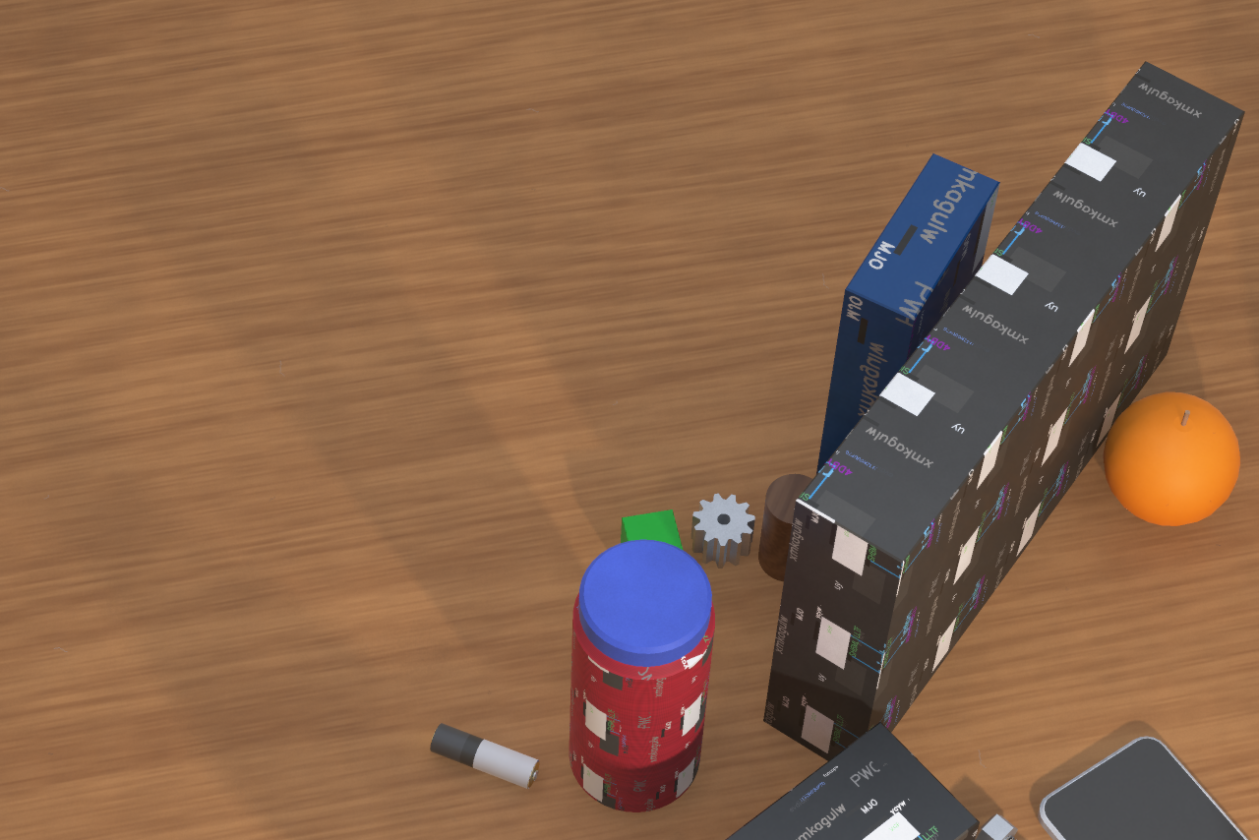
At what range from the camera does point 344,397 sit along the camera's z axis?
142.8cm

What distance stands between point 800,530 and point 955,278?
0.17 metres

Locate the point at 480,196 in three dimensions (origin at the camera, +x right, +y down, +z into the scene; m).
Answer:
(-0.080, -0.120, 1.505)

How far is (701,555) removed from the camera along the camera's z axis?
1381mm

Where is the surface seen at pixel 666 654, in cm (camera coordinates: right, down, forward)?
(1.6, 9.9, 118.1)

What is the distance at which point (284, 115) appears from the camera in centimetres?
153.3

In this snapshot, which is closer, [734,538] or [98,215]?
[734,538]

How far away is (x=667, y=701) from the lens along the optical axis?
3.973ft

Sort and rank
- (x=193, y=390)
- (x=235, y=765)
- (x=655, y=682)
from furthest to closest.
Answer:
(x=193, y=390) → (x=235, y=765) → (x=655, y=682)

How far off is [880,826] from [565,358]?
0.34 metres

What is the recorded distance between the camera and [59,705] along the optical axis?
4.340 feet

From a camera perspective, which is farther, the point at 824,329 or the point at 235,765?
the point at 824,329

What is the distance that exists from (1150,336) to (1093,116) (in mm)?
206

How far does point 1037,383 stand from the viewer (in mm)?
1207

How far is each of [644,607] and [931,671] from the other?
0.680 feet

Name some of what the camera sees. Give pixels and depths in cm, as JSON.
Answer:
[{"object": "gear", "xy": [722, 530], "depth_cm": 136.5}, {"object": "jar", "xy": [639, 675], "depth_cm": 119.1}]

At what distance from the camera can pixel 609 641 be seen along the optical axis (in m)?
1.18

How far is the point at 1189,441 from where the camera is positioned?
1.36 metres
